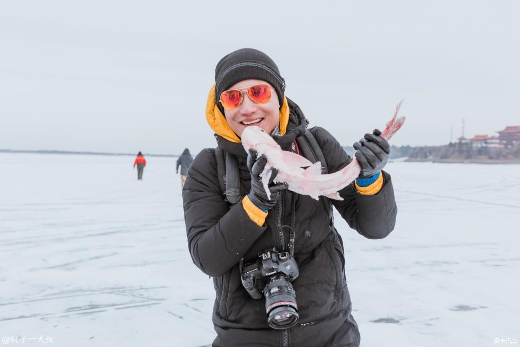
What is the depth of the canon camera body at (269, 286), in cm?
167.4
